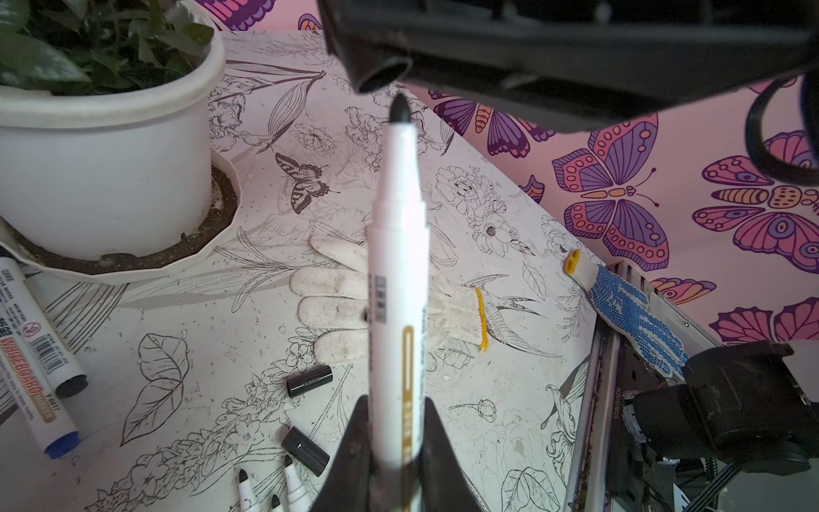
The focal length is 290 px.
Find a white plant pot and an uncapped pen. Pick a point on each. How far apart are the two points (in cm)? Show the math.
White plant pot: at (111, 177), depth ≈ 16.8 cm
Uncapped pen: at (399, 248), depth ≈ 5.6 cm
Difference across the image ≈ 17.0 cm
Depth difference = 16.8 - 5.6 = 11.2 cm
Distance = √(difference across the image² + depth difference²) = √(17.0² + 11.2²) = 20.4 cm
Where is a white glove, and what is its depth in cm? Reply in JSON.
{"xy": [337, 301], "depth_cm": 27.8}
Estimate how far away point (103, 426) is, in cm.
17.8
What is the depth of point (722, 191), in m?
0.437
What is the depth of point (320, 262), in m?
0.299
